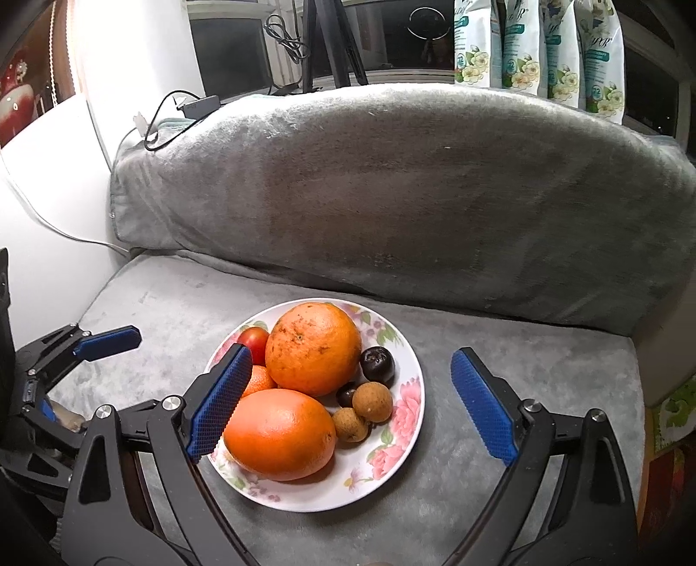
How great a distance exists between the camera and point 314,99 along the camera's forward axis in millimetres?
174

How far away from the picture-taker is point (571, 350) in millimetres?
180

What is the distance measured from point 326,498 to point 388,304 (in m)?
0.188

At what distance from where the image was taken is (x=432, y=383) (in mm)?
196

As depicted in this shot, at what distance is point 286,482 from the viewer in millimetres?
137

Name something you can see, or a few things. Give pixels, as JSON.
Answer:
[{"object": "soft grey plush blanket", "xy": [573, 370]}]

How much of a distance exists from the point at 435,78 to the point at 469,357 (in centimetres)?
90.7

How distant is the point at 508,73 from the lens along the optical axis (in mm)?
220

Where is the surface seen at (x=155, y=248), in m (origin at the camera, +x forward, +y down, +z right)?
(0.398, -0.048, -0.359)

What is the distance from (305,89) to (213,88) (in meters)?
0.572

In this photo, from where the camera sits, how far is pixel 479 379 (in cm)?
8.6

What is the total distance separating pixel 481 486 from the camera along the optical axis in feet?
0.413

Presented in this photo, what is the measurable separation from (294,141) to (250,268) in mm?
203

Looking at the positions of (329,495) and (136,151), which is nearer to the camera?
(329,495)

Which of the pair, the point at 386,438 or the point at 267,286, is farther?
the point at 267,286

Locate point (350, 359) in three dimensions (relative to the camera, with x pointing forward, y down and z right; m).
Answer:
(0.178, 0.058, 0.001)

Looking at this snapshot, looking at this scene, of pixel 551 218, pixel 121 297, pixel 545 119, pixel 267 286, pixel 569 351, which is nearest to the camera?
pixel 545 119

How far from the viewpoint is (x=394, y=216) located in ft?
0.676
